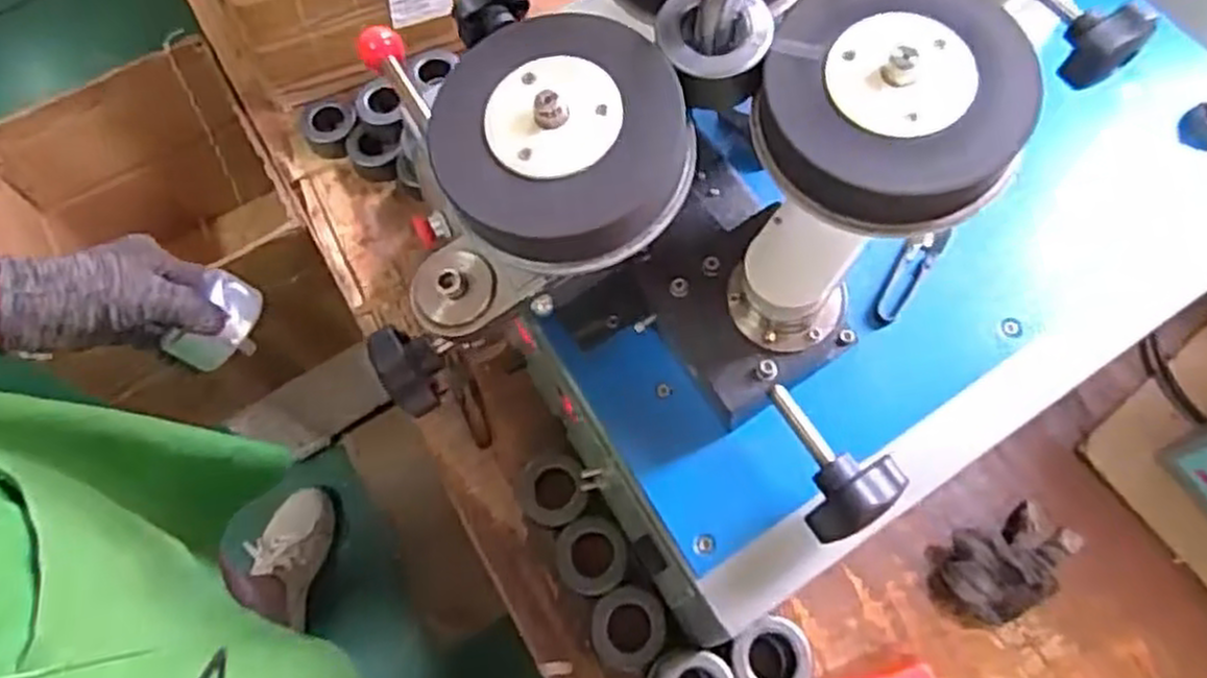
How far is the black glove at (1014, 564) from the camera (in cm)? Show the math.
Endpoints: (951, 612), (1073, 531)
True span ≈ 12.3 cm
Apparent span = √((1073 − 951)² + (612 − 531)²) = 146 px
Focal length ≈ 810 px
Depth = focal length × true span ÷ apparent span = 810 × 12.3 ÷ 146 = 68.2 cm
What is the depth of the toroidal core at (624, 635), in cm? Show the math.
Endpoints: (628, 584), (628, 674)
True span ≈ 7.4 cm
Apparent span = 674 − 584 = 90 px
Depth = focal length × true span ÷ apparent span = 810 × 7.4 ÷ 90 = 66.6 cm
